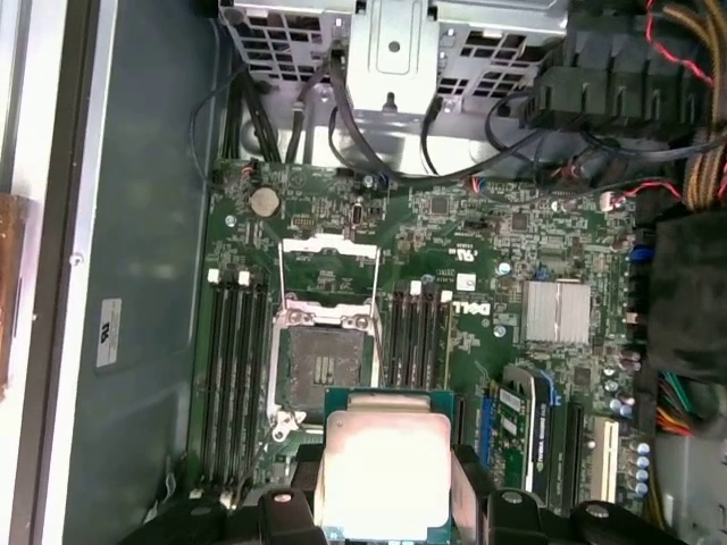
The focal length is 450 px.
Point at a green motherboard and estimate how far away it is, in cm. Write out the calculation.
Position in the image: (440, 288)
Edges: (199, 323), (620, 350)
Size in pixels = sqrt((620 - 199)**2 + (350 - 323)**2) = 422 px
True size ~ 29.8 cm
Depth = focal length * true size / size in pixels = 450 * 29.8 / 422 = 31.8 cm
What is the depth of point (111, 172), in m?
0.193
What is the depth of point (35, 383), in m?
0.162
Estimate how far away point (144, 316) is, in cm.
23.9
